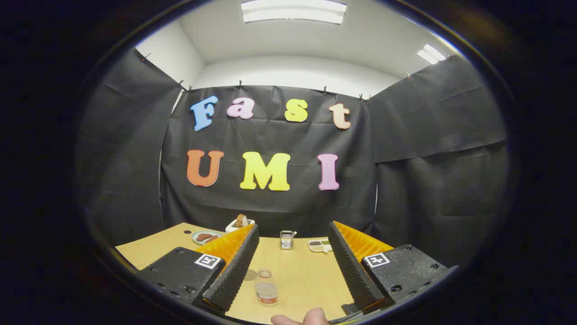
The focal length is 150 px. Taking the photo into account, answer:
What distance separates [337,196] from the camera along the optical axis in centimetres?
102.0

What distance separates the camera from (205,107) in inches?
45.10

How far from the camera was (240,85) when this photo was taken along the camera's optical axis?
1.188m

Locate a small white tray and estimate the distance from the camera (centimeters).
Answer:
(318, 245), 70.8 centimeters

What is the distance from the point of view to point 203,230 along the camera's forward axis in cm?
79.3

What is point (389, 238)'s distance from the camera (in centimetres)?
79.3

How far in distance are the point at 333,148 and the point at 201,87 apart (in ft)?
5.384

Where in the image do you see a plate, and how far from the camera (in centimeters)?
(205,237), 66.0 centimeters

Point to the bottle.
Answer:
[266,287]

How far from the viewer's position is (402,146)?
843 mm

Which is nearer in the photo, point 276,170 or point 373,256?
point 373,256

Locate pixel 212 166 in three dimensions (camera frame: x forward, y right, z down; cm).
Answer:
(101.6, -62.1, -1.4)

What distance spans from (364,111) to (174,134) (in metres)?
1.841

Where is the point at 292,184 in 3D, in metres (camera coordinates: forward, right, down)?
(1.010, -0.001, 0.129)

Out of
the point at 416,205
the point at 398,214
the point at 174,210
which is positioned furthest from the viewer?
the point at 174,210

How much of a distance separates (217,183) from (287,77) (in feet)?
4.525

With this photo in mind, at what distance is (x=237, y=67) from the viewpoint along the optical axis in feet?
4.374

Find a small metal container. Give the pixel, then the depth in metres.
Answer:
(286, 240), 0.714 metres

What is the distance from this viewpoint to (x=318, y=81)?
132.6 cm

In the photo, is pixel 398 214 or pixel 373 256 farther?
pixel 398 214

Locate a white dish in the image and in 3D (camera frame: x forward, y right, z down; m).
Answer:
(240, 222), at (0.679, -0.273, 0.323)

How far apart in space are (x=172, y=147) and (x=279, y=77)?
53.00 inches

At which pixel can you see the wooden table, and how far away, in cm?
(306, 275), 44.1 cm
